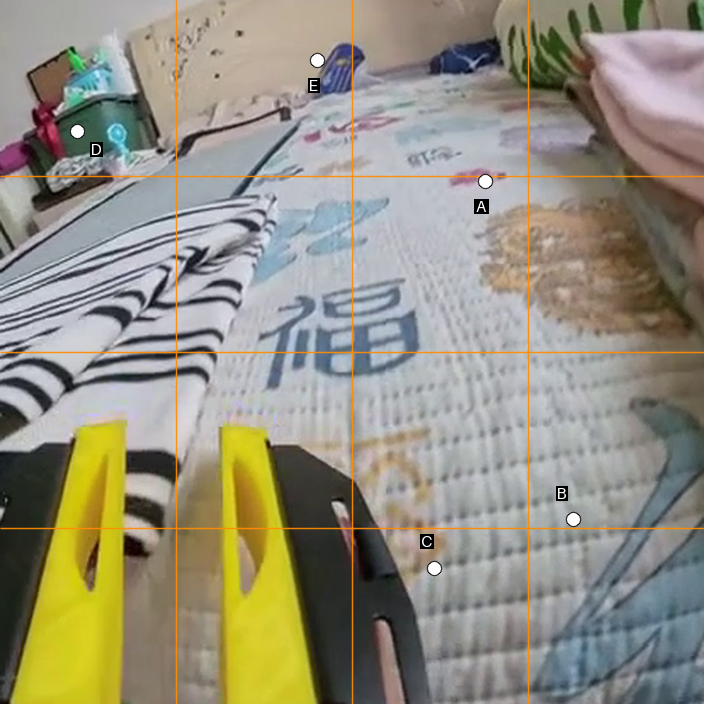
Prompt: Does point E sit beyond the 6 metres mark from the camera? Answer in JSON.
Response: {"answer": false}

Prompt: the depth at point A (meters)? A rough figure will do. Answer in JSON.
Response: {"answer_m": 0.62}

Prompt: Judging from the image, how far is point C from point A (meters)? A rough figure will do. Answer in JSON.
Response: {"answer_m": 0.53}

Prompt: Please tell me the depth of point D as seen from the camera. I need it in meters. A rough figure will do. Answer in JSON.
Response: {"answer_m": 2.66}

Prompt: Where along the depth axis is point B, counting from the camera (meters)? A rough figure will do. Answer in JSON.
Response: {"answer_m": 0.23}

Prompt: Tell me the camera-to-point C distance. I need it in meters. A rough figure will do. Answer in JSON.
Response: {"answer_m": 0.23}

